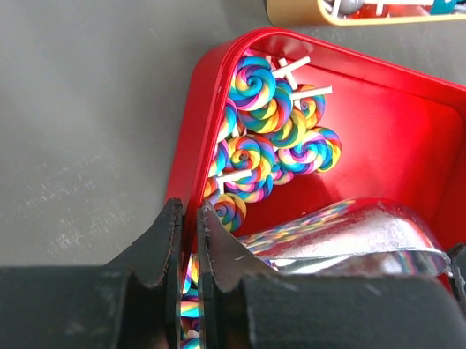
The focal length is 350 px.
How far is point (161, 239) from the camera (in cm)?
9.8
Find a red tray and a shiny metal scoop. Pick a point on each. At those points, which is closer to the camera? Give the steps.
Red tray: at (398, 118), depth ≈ 21.1 cm
Shiny metal scoop: at (374, 237), depth ≈ 16.1 cm
Comparison: 16.1 < 21.1
Closer: shiny metal scoop
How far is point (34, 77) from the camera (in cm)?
17.0
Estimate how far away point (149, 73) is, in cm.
17.9
